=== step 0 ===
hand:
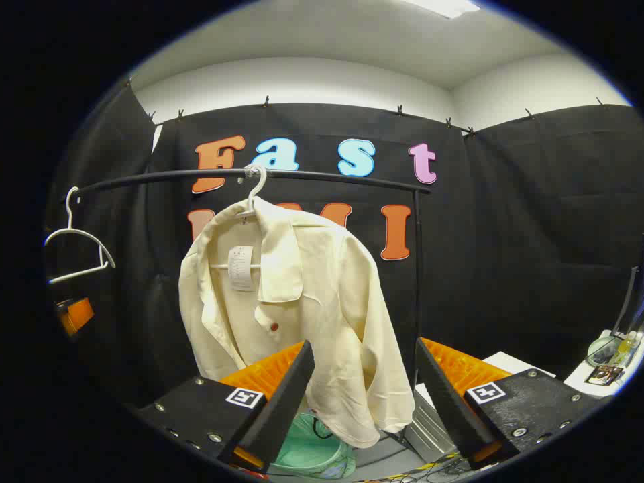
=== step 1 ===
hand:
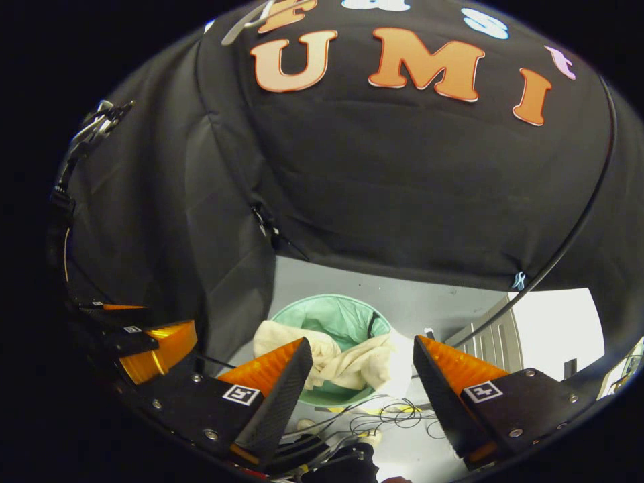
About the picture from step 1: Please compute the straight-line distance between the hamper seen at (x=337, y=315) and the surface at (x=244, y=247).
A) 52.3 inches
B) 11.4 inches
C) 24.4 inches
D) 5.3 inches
C)
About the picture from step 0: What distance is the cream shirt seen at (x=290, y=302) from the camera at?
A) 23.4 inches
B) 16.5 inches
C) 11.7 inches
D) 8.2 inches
C)
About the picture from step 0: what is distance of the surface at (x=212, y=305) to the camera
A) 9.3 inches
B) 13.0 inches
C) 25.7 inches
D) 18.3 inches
B)
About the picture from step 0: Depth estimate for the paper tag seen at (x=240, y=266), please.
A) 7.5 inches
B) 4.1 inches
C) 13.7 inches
C)
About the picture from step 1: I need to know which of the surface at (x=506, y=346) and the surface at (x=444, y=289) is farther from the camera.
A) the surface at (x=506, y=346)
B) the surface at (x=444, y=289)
B)
